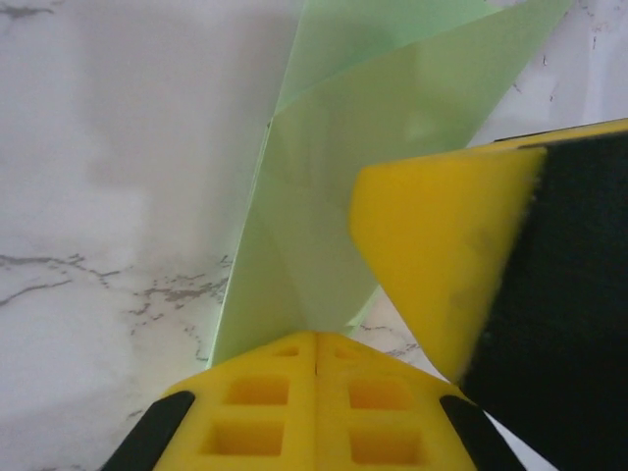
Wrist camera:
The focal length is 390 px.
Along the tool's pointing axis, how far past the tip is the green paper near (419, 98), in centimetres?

around 4.5 centimetres

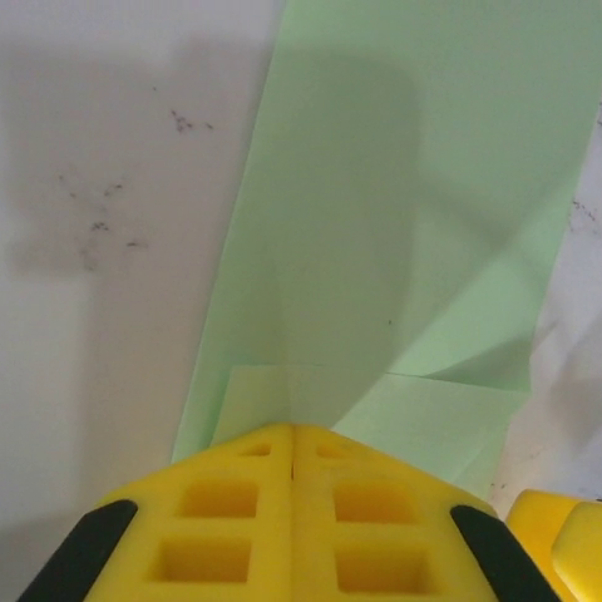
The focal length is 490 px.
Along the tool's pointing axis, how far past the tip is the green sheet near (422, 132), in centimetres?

around 3.3 centimetres

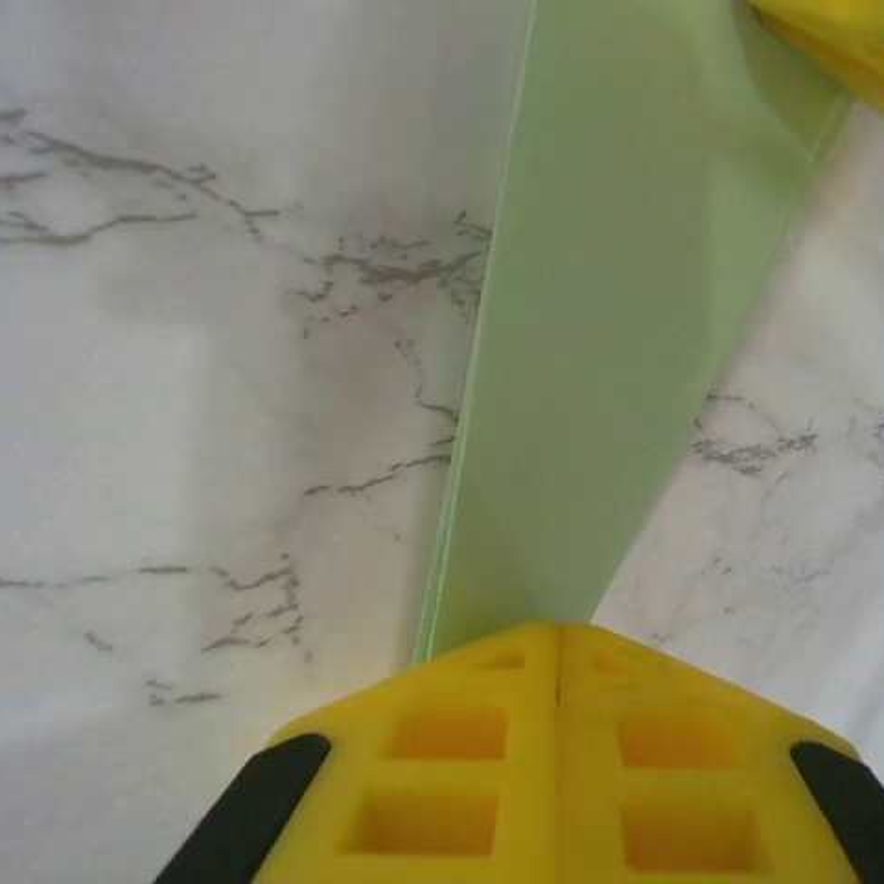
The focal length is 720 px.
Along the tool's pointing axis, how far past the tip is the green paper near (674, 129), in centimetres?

around 3.6 centimetres

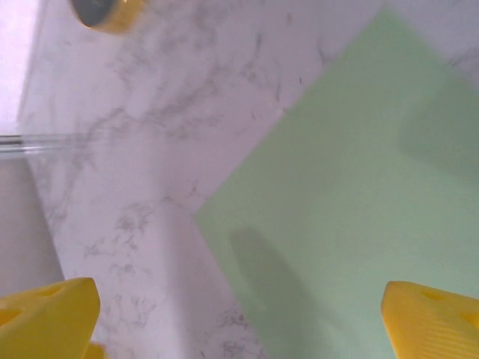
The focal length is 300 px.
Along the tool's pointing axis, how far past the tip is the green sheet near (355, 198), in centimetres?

around 6.8 centimetres

